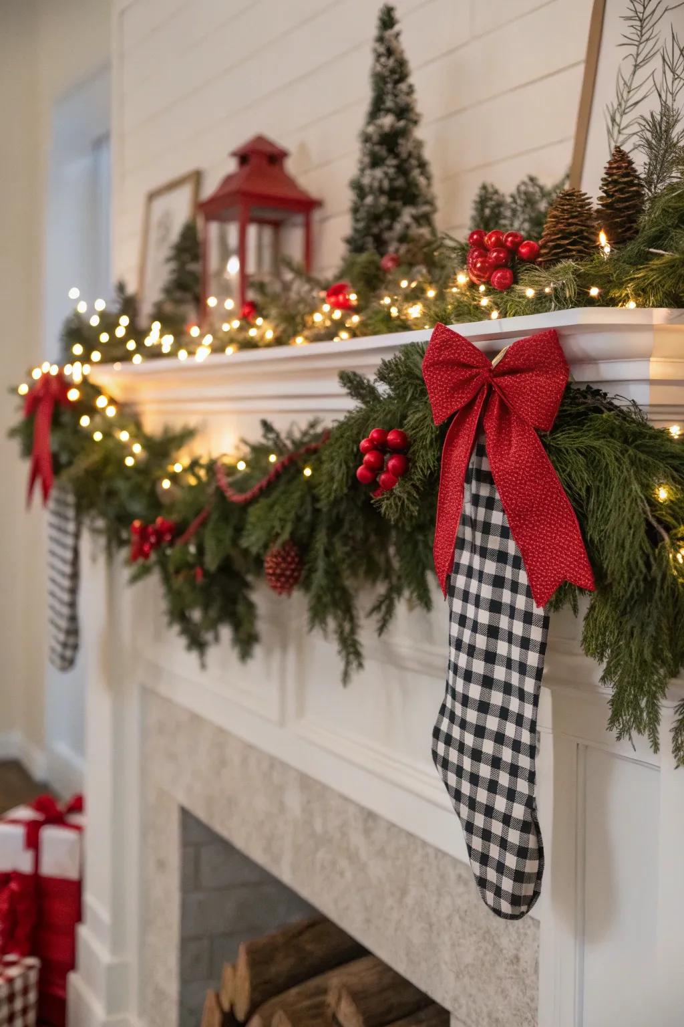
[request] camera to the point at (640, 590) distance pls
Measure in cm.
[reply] It's 139 centimeters away.
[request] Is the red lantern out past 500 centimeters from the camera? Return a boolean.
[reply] false
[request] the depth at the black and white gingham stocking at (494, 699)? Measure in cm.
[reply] 154 centimeters, roughly.
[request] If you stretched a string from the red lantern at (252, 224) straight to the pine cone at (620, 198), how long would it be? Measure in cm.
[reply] About 104 centimeters.
